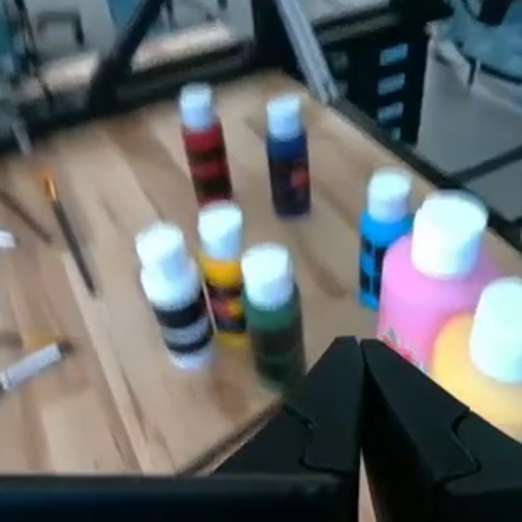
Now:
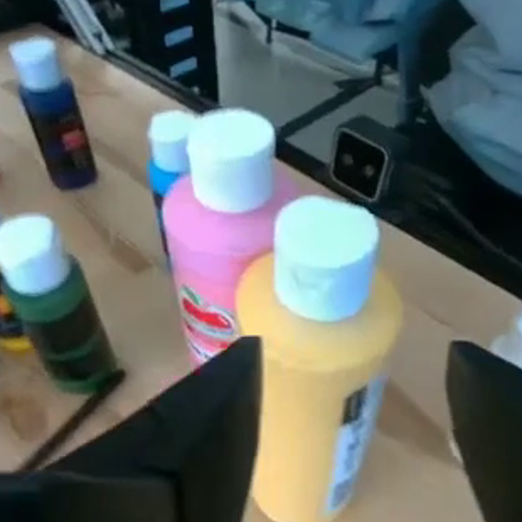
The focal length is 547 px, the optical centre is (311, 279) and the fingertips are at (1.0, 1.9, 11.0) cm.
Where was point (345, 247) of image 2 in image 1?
out of view
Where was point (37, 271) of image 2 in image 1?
[272, 291]
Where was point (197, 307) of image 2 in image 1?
[395, 345]
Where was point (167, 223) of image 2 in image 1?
[385, 273]
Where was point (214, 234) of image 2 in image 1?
[424, 292]
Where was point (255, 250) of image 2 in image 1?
[454, 309]
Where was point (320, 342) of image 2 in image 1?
[499, 398]
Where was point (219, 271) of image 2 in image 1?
[422, 322]
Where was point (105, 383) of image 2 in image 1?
[292, 386]
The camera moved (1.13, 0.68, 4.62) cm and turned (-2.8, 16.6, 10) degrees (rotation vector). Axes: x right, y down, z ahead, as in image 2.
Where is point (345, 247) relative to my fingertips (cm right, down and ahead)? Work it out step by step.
In image 1: out of view, so can't triangulate
Depth by eye ≈ 13.9 cm
Right of the camera = (x - centre x) * depth / focal length = (345 - 311) * 13.9 / 547 = 0.9 cm
Down from the camera = (y - centre y) * depth / focal length = (247 - 279) * 13.9 / 547 = -0.8 cm
Offset = (right, down, depth) - fingertips = (0.9, -0.8, 13.9) - (1.0, 1.9, 11.0) = (-0.1, -2.7, 2.9) cm
Between the fingers? no
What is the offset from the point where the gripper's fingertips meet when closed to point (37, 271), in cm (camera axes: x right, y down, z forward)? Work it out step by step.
In image 1: (272, 291)
Lens distortion: small
Corrected for the turn = (272, 291) rotated by (2.8, -16.6, -10) degrees = (106, 286)
Disparity in x = 106 - 37 = 69 px
Pixels from centre = 106 - 311 = -205 px
Depth = (focal length * move right - pixels from centre * move ahead) / disparity = (547 * 1.13 - (-205) * 4.62) / 69 = (618.11 - (-947.1)) / 69 = 1565.21 / 69 = 22.7 cm
Right of the camera = (x - centre x) * depth / focal length = (37 - 311) * 22.7 / 547 = -11.4 cm
Down from the camera = (y - centre y) * depth / focal length = (271 - 279) * 22.7 / 547 = -0.3 cm
Offset = (right, down, depth) - fingertips = (-11.4, -0.3, 22.7) - (1.0, 1.9, 11.0) = (-12.4, -2.2, 11.7) cm
Between the fingers? no
